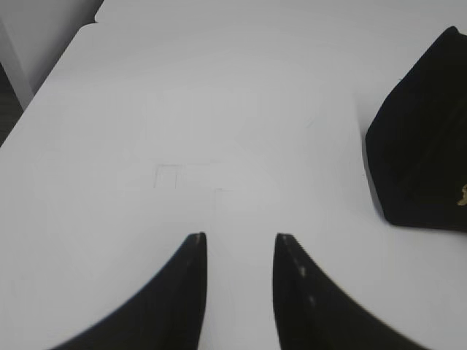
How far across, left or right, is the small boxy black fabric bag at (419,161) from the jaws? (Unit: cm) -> 17.9 cm right
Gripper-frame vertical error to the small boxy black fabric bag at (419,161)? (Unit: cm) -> 4.9 cm down
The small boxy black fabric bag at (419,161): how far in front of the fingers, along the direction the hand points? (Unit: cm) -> 23.6 cm
